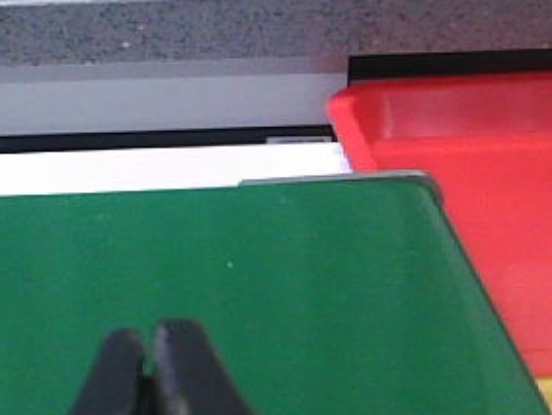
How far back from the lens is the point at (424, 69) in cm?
56.6 centimetres
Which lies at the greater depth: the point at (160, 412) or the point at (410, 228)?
The point at (410, 228)
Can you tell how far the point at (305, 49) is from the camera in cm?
53.7 centimetres
